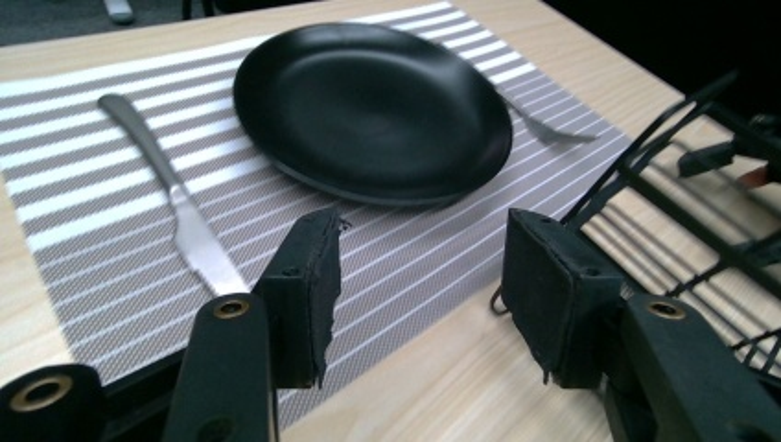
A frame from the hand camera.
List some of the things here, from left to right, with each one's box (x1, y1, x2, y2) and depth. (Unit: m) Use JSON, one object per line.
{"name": "striped placemat", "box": [0, 2, 628, 425], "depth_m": 0.225}
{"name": "silver knife", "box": [98, 94, 249, 297], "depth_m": 0.228}
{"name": "black plate", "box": [234, 24, 512, 206], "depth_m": 0.315}

